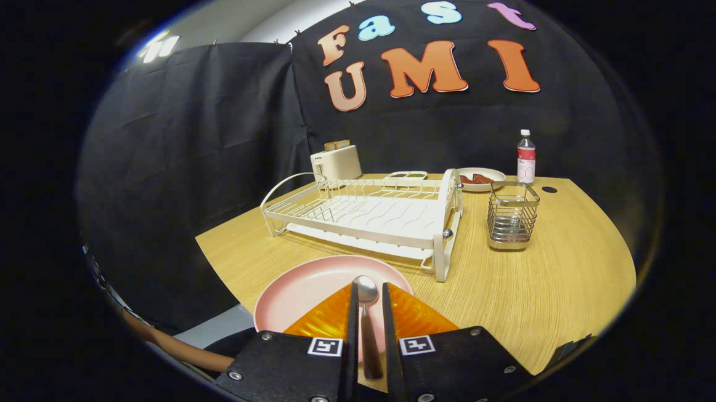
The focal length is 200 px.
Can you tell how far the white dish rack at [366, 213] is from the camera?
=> 45.9 centimetres
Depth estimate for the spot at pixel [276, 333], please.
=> 6.6 centimetres
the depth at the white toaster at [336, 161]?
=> 70.1 centimetres
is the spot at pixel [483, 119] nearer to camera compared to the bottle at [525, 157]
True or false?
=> false
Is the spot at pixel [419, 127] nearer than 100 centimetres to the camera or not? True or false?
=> true
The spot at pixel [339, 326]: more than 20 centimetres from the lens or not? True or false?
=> false
